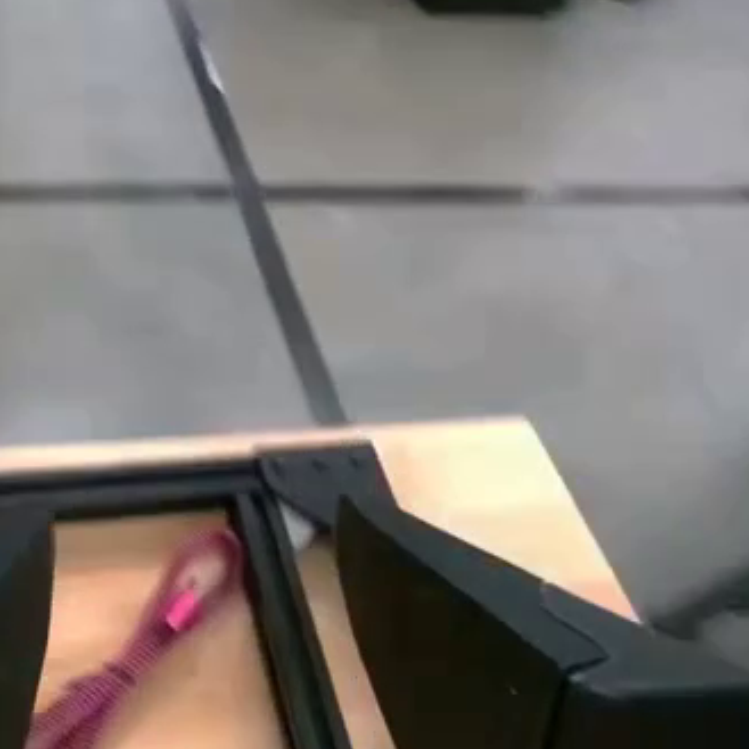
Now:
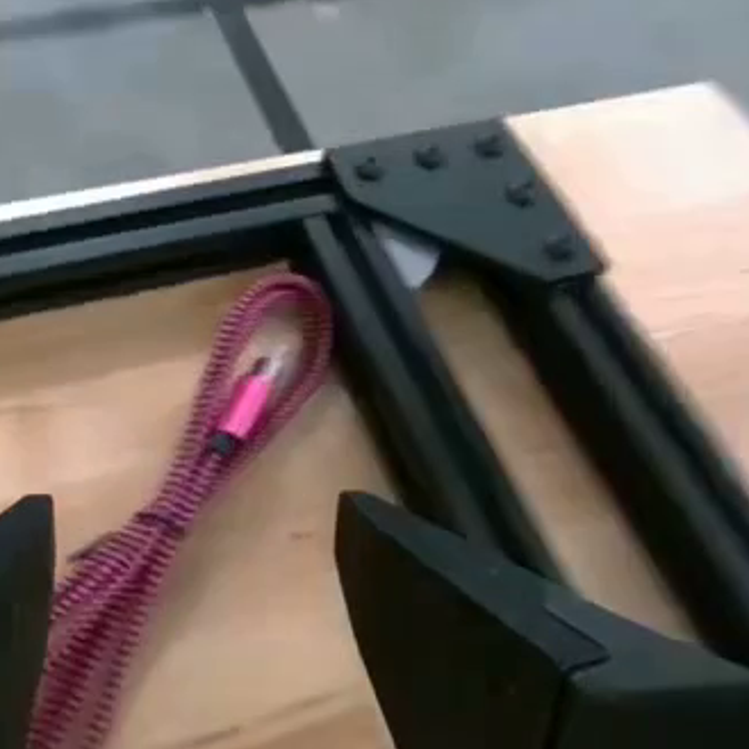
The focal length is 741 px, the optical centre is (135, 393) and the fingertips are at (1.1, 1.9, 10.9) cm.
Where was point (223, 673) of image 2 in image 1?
out of view
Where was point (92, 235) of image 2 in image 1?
[106, 486]
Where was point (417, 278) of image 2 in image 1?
[299, 544]
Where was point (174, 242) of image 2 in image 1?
[154, 497]
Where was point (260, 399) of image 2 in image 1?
[191, 605]
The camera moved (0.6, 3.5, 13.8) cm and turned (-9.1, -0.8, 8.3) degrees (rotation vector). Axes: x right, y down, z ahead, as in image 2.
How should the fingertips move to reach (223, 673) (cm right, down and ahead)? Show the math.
Match in image 1: out of view, so can't triangulate
Estimated depth ≈ 17.3 cm
Right of the camera = (x - centre x) * depth / focal length = (223 - 135) * 17.3 / 741 = 2.1 cm
Down from the camera = (y - centre y) * depth / focal length = (673 - 393) * 17.3 / 741 = 6.5 cm
Offset = (right, down, depth) - fingertips = (2.1, 6.5, 17.3) - (1.1, 1.9, 10.9) = (1.0, 4.6, 6.4) cm
Between the fingers? no
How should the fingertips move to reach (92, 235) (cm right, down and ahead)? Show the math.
Match in image 1: (106, 486)
Lens distortion: small
With the camera's turn undone = (106, 486) rotated by (9.1, 0.8, -8.3) degrees = (122, 371)
Shift in y = 371 - 235 = 136 px
Pixels from centre = 371 - 393 = -22 px
Depth = (focal length * move down - pixels from centre * move ahead) / shift = (741 * 3.5 - (-22) * 13.8) / 136 = (2593.5 - (-303.6)) / 136 = 2897.1 / 136 = 21.3 cm
Right of the camera = (x - centre x) * depth / focal length = (92 - 135) * 21.3 / 741 = -1.2 cm
Down from the camera = (y - centre y) * depth / focal length = (235 - 393) * 21.3 / 741 = -4.5 cm
Offset = (right, down, depth) - fingertips = (-1.2, -4.5, 21.3) - (1.1, 1.9, 10.9) = (-2.3, -6.4, 10.4) cm
Between the fingers? no
